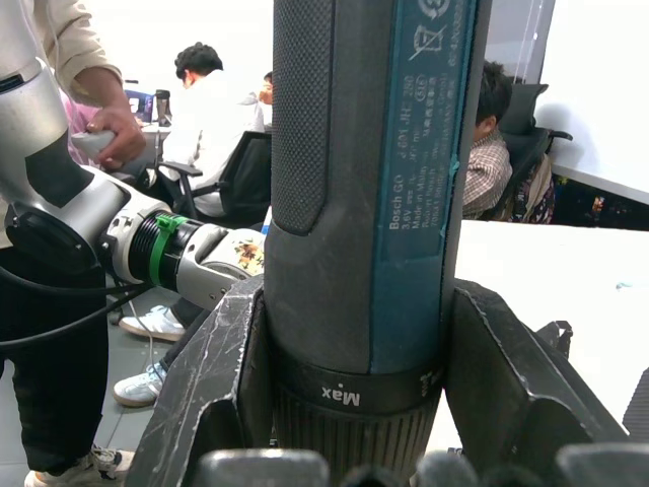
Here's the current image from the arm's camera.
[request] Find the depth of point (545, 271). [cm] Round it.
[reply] Around 52 cm.
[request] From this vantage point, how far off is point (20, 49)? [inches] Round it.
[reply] Around 9 in.
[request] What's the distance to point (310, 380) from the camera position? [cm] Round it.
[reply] Around 7 cm.
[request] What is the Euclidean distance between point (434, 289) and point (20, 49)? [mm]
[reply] Around 275 mm.
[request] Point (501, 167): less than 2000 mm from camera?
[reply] Yes.
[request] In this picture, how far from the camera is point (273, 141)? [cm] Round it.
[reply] Around 7 cm.
